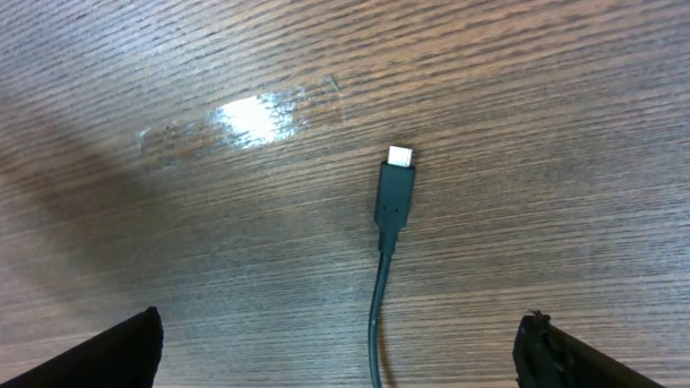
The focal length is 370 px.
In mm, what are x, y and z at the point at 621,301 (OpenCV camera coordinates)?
(101, 39, 134)

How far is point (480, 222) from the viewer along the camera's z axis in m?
0.135

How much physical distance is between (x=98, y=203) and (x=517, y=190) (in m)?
0.179

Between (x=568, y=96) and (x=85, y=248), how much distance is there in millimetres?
218

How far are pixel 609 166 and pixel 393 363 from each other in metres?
0.116

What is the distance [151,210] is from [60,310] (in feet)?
0.326

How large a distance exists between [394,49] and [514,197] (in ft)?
0.215

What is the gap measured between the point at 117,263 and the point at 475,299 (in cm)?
16.8

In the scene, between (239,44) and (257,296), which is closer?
(239,44)

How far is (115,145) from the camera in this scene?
0.155 metres

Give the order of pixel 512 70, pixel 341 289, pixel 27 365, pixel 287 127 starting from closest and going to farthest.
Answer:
pixel 512 70, pixel 287 127, pixel 341 289, pixel 27 365

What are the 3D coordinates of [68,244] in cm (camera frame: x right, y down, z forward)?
(-14.0, 2.6, 18.2)

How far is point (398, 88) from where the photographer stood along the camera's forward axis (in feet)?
0.408

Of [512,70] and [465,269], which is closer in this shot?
[512,70]

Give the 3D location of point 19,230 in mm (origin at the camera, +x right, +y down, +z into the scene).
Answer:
(-168, 19, 185)

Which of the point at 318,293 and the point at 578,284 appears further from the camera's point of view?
the point at 318,293

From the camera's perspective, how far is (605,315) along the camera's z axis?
0.137 meters

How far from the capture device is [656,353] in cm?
13.8

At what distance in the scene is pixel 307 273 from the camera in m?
0.158

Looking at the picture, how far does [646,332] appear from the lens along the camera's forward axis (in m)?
0.136

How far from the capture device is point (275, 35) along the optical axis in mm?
126

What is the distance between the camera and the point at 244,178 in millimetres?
147

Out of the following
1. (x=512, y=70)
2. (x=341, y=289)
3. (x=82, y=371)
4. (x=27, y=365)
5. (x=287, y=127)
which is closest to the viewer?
(x=82, y=371)
